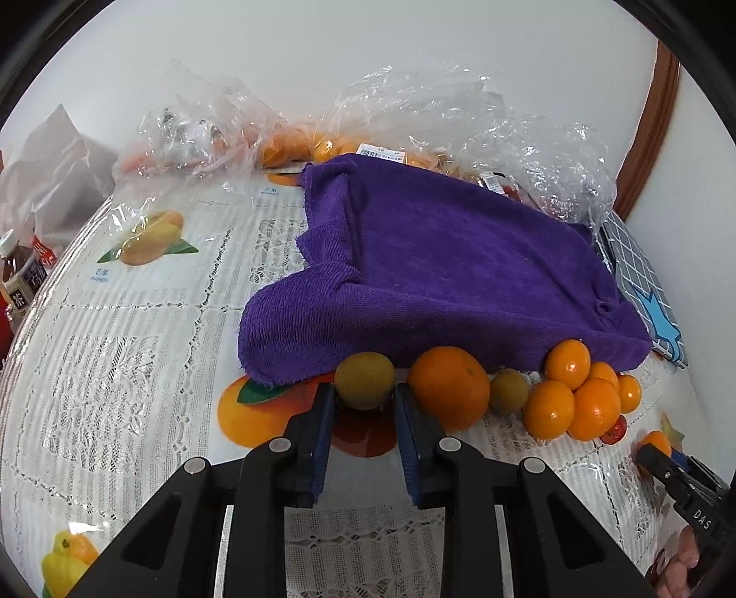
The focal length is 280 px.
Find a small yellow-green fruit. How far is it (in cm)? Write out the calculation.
Location: (365, 380)
Edges: (333, 381), (395, 381)
Apparent span = 395 - 333 = 62 px
Physical span ≈ 2.6 cm
Depth = focal length * physical span / apparent span = 280 * 2.6 / 62 = 11.7 cm
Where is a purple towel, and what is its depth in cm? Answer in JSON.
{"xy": [437, 276], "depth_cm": 20.1}
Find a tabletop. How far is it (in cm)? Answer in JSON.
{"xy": [138, 368], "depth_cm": 11.1}
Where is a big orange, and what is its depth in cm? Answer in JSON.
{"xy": [449, 388], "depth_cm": 11.5}
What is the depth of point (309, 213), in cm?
20.1
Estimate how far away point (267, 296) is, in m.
0.123
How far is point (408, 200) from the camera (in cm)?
27.1
